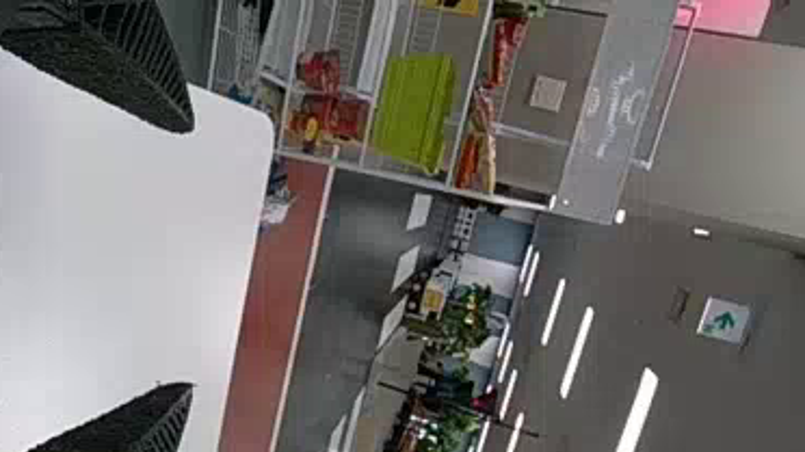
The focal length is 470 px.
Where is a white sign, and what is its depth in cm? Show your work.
Pixel: (726, 316)
Edges: (720, 338), (728, 304)
Span in the image = √((728 − 720)² + (338 − 304)²) = 35 px
Actual span ≈ 20.4 cm
Depth = focal length × actual span ÷ span in the image = 470 × 20.4 ÷ 35 = 273.9 cm
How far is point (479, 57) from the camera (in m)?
1.39
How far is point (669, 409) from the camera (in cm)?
345.8
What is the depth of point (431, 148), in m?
1.47
